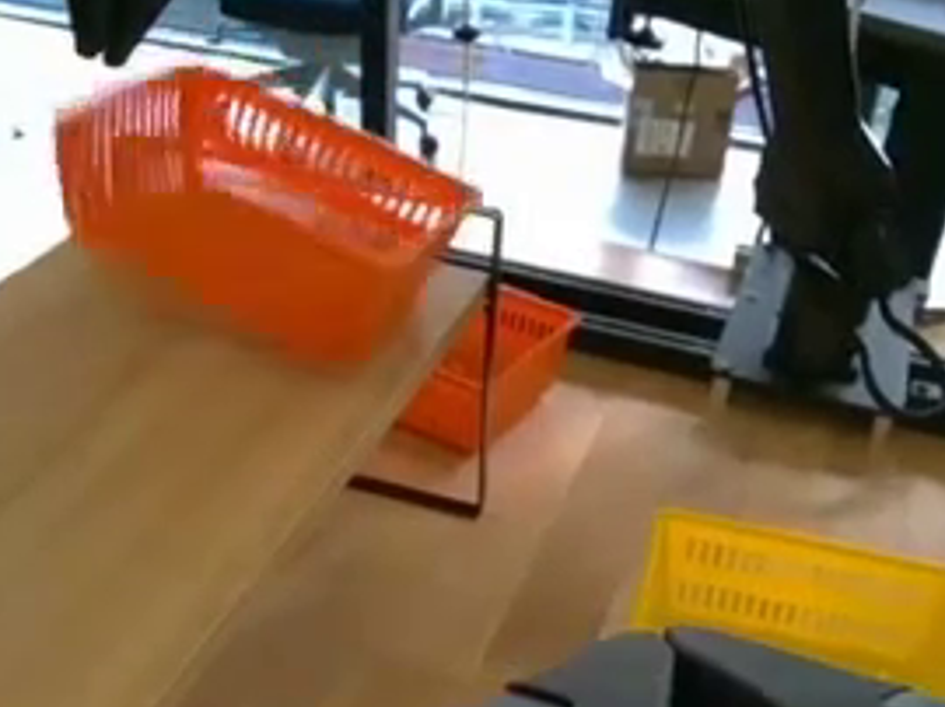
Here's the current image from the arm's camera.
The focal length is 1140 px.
object width the orange basket near [264, 211]: 0.10 m
the orange basket near [264, 211] or the yellow basket near [869, 610] in front: the orange basket
3D dist the orange basket near [264, 211] to the yellow basket near [869, 610]: 0.35 m
approx. length of the orange basket near [264, 211]: 0.18 m
